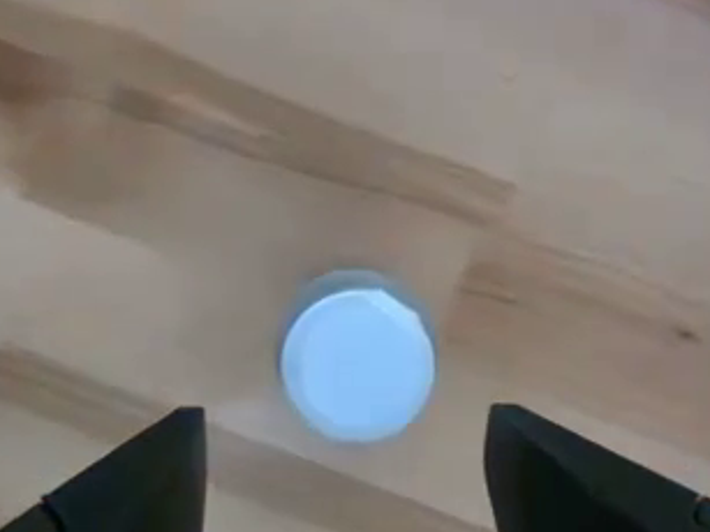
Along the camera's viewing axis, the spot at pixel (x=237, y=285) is 22.8cm out.
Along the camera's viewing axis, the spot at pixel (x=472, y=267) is 22.9cm out.
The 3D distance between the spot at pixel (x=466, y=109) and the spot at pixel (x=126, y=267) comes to 11.2cm.
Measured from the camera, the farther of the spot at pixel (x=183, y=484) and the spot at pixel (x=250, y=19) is the spot at pixel (x=250, y=19).
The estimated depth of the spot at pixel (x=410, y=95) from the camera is 22.8cm.
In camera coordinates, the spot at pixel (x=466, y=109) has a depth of 22.8cm.
